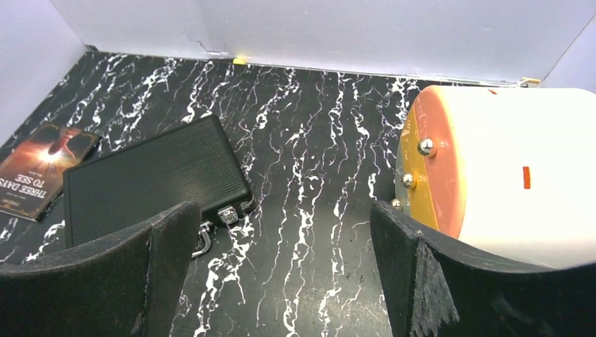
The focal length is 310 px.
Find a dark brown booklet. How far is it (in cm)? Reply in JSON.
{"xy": [53, 151], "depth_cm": 64.1}
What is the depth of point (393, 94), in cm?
68.1
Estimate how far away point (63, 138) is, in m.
0.660
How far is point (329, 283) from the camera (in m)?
0.474
